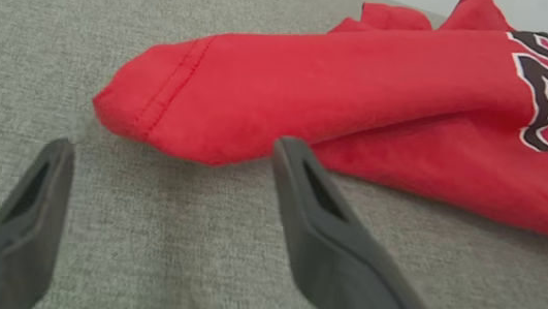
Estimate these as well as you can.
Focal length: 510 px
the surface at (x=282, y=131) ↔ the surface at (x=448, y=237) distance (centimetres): 7.6
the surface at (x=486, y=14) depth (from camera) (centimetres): 31.1
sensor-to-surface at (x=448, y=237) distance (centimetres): 19.8
